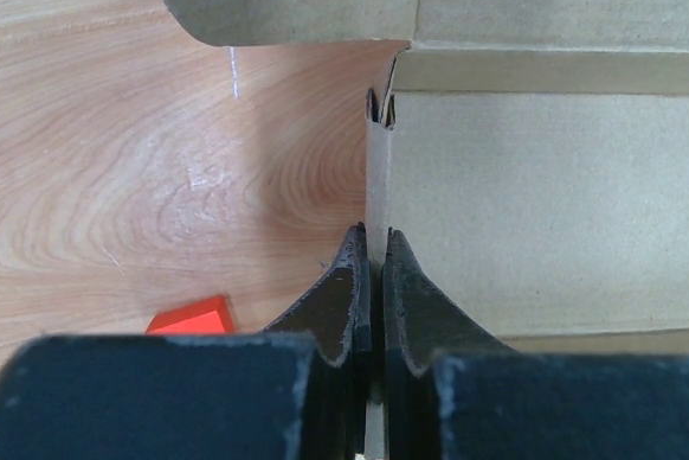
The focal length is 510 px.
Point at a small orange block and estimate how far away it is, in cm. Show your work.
Pixel: (205, 317)
Edges: (146, 329), (229, 313)
Apparent span = sqrt((229 - 146)^2 + (329 - 313)^2) = 85 px
Real span ≈ 2.7 cm
Depth = focal length * real span / apparent span = 510 * 2.7 / 85 = 16.2 cm
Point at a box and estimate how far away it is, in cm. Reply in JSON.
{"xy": [623, 104], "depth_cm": 16.4}
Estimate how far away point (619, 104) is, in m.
0.164
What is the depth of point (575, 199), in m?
0.171
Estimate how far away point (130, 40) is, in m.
0.162
